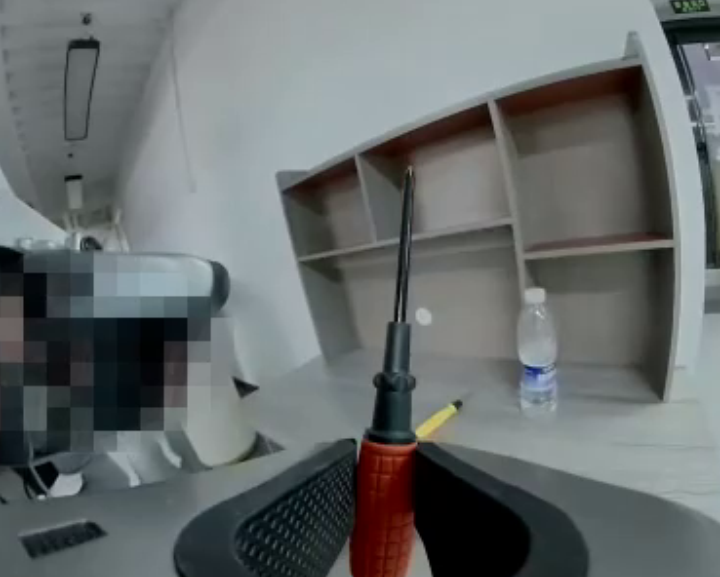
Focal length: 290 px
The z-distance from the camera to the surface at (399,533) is 90 millimetres.
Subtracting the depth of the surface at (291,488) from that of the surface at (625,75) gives 221 millimetres.
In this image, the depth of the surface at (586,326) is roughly 510 millimetres.
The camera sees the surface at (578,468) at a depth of 299 millimetres.
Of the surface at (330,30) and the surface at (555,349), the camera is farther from the surface at (330,30).
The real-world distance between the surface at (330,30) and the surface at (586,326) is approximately 1037 millimetres.
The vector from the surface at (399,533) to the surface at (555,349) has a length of 423 millimetres.
